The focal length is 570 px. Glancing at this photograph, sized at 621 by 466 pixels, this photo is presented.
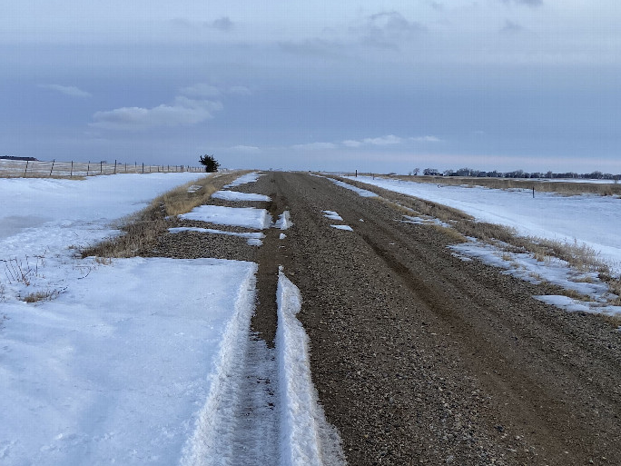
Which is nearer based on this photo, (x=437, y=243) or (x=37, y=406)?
(x=37, y=406)

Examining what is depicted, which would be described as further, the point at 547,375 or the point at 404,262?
the point at 404,262

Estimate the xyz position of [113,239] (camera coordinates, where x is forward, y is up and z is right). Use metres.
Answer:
(14.22, -0.18, -4.98)

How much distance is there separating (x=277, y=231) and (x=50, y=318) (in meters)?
9.67

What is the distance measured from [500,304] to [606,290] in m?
2.63

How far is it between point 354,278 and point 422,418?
5654 millimetres

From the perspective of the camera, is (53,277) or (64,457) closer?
(64,457)

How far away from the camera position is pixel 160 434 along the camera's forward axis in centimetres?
427

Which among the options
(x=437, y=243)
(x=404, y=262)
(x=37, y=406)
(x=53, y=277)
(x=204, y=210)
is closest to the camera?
(x=37, y=406)

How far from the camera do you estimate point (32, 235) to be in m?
14.9

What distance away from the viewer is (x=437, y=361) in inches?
252

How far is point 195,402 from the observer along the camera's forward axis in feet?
15.8

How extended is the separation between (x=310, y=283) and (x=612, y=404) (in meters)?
5.32

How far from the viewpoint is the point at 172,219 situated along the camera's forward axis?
57.3 ft

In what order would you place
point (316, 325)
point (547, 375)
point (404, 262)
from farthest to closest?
point (404, 262)
point (316, 325)
point (547, 375)

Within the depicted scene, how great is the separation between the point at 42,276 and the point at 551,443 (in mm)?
8179

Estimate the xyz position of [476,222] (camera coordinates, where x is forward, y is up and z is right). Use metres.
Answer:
(21.61, 0.36, 6.17)

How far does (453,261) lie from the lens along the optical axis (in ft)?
42.9

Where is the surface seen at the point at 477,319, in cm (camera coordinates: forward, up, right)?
(833, -127, 242)

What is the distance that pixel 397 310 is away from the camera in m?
8.54

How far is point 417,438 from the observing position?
14.9ft

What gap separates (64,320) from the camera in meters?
6.99

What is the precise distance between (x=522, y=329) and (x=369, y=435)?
4196 millimetres
